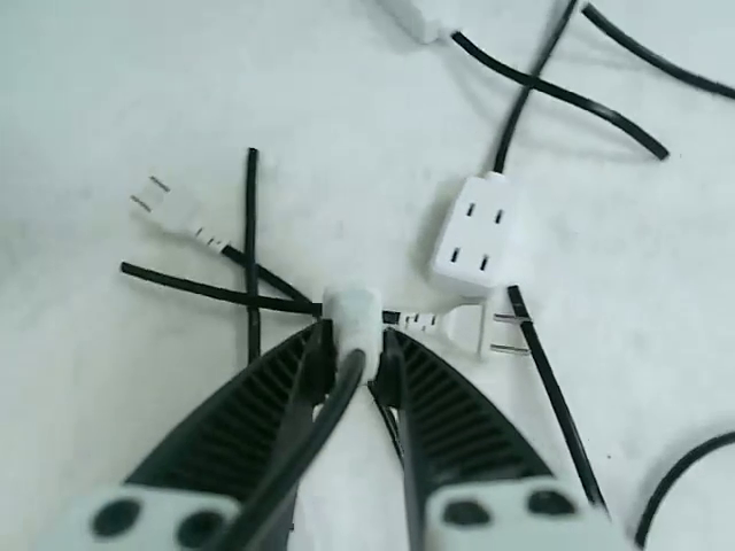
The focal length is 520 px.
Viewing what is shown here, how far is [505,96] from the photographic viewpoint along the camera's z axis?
259mm

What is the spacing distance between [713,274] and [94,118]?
0.304 meters

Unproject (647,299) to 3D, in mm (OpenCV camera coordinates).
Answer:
(113, 10, 218)

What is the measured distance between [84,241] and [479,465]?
22.6 centimetres

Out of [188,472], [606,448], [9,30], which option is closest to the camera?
[188,472]

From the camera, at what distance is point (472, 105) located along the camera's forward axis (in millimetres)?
259

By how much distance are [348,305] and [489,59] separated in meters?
0.175

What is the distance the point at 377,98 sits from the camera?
0.865 feet

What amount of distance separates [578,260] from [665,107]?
0.309 ft

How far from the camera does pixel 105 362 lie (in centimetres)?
22.4

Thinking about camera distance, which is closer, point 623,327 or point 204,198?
point 623,327

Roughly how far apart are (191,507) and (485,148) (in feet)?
0.705

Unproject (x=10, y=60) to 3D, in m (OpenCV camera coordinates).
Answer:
(-0.205, -0.120, 0.287)

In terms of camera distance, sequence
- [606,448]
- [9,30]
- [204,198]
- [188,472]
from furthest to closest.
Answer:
[9,30]
[204,198]
[606,448]
[188,472]

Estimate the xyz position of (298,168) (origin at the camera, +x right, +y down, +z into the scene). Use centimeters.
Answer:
(-3.9, -5.2, 25.2)

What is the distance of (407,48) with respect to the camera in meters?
0.274

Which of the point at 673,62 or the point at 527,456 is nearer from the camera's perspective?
the point at 527,456

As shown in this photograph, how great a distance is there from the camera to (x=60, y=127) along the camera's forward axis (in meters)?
0.268

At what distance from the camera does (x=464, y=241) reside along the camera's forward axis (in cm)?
21.2

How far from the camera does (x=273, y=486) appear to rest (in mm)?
83

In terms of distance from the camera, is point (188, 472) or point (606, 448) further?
point (606, 448)

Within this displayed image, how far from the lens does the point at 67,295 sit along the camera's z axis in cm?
23.6

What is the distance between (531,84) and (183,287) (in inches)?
7.33
